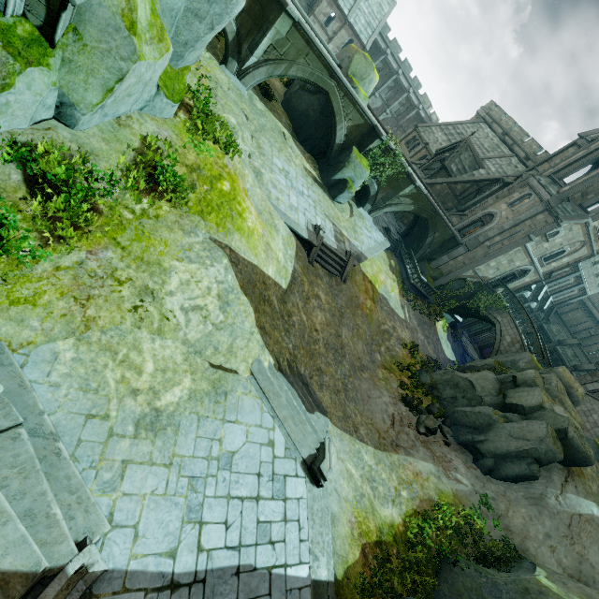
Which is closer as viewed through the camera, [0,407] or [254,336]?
[0,407]

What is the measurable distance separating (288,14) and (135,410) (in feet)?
67.1

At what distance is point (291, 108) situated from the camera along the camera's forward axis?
75.9 ft

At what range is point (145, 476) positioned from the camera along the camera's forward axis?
19.9ft

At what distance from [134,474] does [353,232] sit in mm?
20062

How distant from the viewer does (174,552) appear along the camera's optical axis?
19.3ft

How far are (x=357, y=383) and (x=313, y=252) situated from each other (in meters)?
7.67

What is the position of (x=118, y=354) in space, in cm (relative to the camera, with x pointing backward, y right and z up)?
(-673, -407, -123)

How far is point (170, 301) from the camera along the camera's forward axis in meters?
7.96

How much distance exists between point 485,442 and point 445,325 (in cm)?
2122

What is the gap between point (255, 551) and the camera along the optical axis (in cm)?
698

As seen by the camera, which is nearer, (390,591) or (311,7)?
(390,591)

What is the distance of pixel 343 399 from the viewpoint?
1430 cm

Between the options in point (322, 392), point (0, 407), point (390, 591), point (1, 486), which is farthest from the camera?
point (322, 392)

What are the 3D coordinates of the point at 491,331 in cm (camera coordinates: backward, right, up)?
(-4200, 2697, -453)

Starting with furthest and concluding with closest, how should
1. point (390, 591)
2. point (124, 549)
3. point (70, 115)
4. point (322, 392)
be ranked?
point (322, 392) → point (390, 591) → point (70, 115) → point (124, 549)

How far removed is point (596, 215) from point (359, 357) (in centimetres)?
2550

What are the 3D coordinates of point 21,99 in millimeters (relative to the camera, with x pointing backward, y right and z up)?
(-6070, -5643, 4050)

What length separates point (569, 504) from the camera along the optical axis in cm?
1416

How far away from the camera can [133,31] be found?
6695mm

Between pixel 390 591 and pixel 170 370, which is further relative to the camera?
pixel 390 591

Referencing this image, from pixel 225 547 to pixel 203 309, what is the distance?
5.65 metres

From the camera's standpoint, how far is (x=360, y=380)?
53.7 feet
